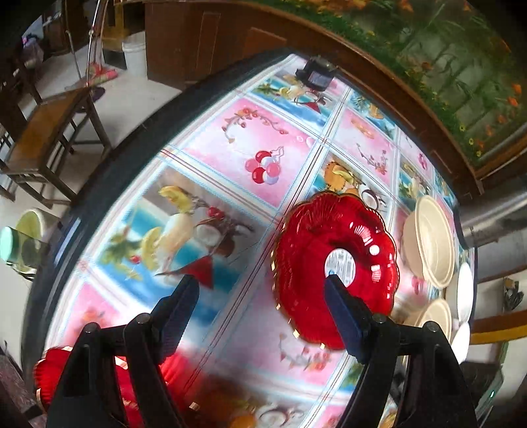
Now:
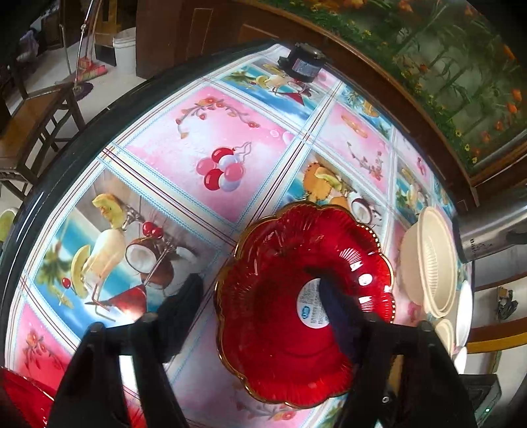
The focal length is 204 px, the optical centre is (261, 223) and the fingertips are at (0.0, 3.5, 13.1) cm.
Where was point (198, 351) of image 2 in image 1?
[253, 307]
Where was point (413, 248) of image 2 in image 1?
[413, 230]
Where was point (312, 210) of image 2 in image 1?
[332, 197]
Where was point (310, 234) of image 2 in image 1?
[331, 216]
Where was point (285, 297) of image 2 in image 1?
[315, 261]
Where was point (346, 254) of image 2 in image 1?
[359, 231]
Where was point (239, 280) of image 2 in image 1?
[284, 249]
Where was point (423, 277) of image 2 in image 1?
[422, 252]
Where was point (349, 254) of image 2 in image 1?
[361, 232]
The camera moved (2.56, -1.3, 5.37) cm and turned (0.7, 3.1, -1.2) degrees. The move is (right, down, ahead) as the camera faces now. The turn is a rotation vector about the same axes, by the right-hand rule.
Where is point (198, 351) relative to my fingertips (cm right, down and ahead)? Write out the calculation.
Match in image 1: (253, 307)
Lens distortion: too large to triangulate
Estimated depth ~ 11.5 cm
Right of the camera ~ -4.3 cm
Down from the camera ~ 8.8 cm
From the fingertips = (right, down, depth) - fingertips = (-4.3, 8.8, 11.5) - (0.0, 3.5, 13.1) = (-4.3, 5.3, -1.6) cm
Would the fingertips close on that exact spot? no
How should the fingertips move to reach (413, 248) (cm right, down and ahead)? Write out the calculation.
Match in image 1: (413, 230)
Lens distortion: too large to triangulate
Estimated depth ~ 17.4 cm
Right of the camera ~ 16.5 cm
Down from the camera ~ 2.7 cm
From the fingertips = (right, down, depth) - fingertips = (16.5, 2.7, 17.4) - (0.0, 3.5, 13.1) = (16.5, -0.8, 4.3) cm
Would the fingertips close on that exact spot? no
